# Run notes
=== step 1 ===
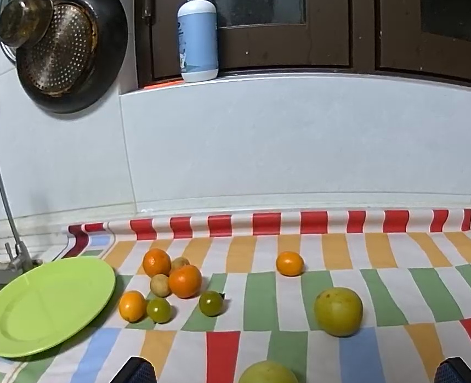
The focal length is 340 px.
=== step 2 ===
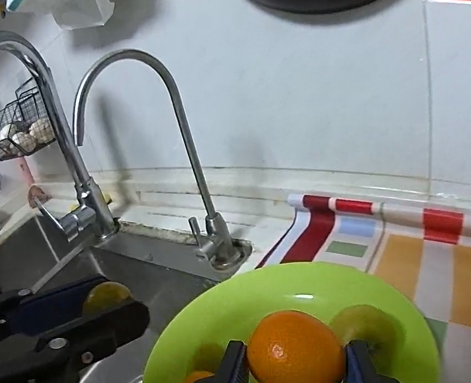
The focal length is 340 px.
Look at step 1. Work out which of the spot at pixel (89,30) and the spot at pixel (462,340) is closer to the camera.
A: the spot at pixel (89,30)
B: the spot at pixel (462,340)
B
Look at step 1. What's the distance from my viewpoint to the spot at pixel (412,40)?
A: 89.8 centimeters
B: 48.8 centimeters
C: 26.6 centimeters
B
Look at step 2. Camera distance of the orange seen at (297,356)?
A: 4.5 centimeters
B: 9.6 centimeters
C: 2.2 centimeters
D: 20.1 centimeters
B
